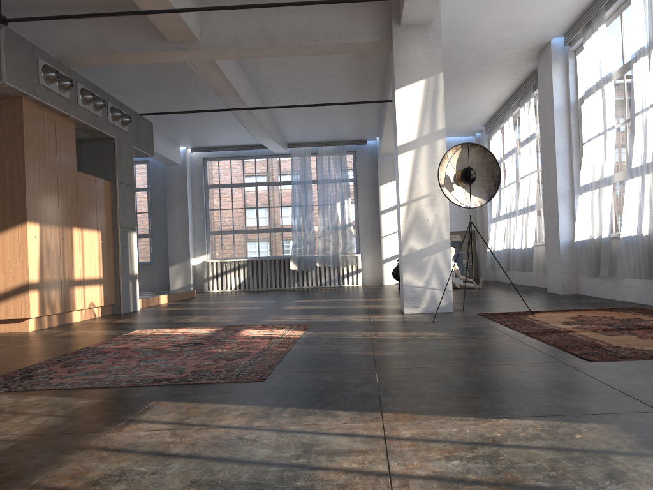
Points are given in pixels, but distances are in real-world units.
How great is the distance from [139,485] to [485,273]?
1421 cm

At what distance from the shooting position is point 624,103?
7.21 metres

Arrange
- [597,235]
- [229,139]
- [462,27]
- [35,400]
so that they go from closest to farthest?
[35,400] → [597,235] → [462,27] → [229,139]

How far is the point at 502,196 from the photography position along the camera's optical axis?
13.1 meters

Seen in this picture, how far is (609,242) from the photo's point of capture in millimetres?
7253

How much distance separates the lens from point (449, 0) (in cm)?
729

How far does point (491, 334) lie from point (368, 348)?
3.80ft

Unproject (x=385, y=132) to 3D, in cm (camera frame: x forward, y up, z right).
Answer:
(1242, 275, 77)

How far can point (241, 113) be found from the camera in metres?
10.5

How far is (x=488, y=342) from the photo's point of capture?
4238 millimetres

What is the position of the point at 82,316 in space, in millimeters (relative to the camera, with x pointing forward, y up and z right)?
(7772, -817, -3687)

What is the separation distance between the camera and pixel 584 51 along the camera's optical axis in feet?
26.6

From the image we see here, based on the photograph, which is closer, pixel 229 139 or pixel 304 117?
pixel 304 117

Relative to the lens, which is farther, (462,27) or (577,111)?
(577,111)

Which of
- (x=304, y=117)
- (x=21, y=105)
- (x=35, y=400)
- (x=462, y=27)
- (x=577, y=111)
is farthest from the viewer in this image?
(x=304, y=117)

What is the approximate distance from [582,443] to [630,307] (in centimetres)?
506

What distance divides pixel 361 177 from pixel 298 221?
214cm

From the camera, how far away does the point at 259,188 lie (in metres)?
15.7

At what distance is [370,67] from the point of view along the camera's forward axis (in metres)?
9.67

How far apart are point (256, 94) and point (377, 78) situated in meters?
2.39

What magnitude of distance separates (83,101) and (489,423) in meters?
7.42

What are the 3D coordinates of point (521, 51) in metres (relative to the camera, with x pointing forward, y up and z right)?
(9.25, 3.36, 2.80)

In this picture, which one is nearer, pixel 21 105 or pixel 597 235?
pixel 21 105
